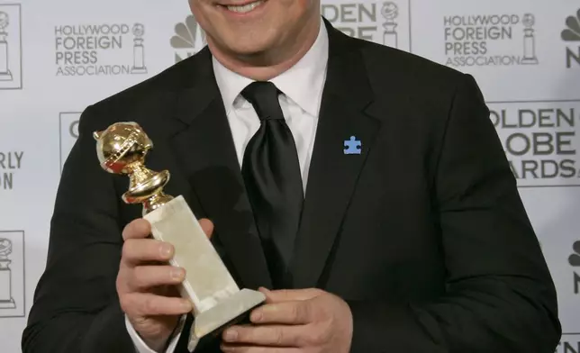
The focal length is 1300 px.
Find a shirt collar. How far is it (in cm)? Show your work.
Position in the image: (287, 81)
Endpoints: (220, 89), (325, 70)
Size in pixels = sqrt((325 - 220)^2 + (89 - 70)^2) = 107 px
True size ≈ 14.4 cm
Depth = focal length * true size / size in pixels = 1300 * 14.4 / 107 = 175.0 cm
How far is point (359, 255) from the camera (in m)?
1.667
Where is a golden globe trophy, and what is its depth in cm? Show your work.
Position in the image: (176, 232)
Endpoints: (110, 126), (231, 322)
Size in pixels = sqrt((231 - 110)^2 + (322 - 126)^2) = 230 px
True size ≈ 24.7 cm
Depth = focal length * true size / size in pixels = 1300 * 24.7 / 230 = 139.6 cm
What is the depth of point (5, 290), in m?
2.139
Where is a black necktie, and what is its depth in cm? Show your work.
Position in the image: (274, 179)
Endpoints: (265, 82), (283, 285)
Size in pixels = sqrt((283 - 265)^2 + (285 - 82)^2) = 204 px
True size ≈ 26.2 cm
Depth = focal length * true size / size in pixels = 1300 * 26.2 / 204 = 167.0 cm
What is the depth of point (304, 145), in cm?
171.8
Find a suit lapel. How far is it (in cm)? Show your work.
Position in the image: (333, 158)
Endpoints: (310, 285), (357, 42)
Size in pixels = sqrt((357 - 310)^2 + (285 - 42)^2) = 248 px
True size ≈ 31.9 cm
Depth = focal length * true size / size in pixels = 1300 * 31.9 / 248 = 167.2 cm
